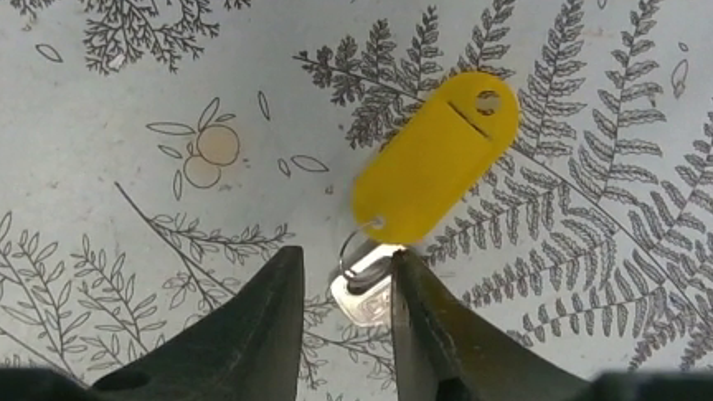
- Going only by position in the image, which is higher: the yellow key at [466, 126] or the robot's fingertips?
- The yellow key at [466, 126]
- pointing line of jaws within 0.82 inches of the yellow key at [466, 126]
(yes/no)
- No
